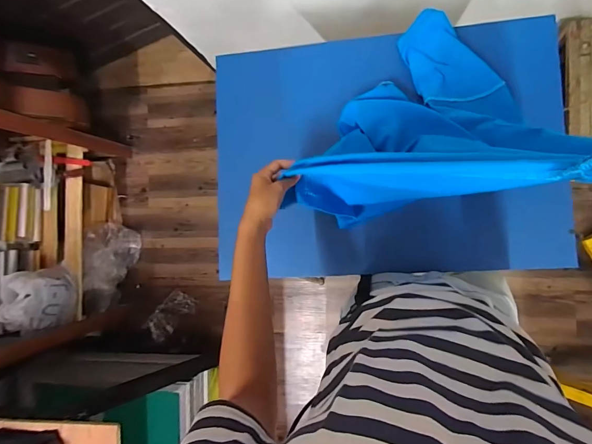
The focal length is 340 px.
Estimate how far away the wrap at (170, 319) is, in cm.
152.9
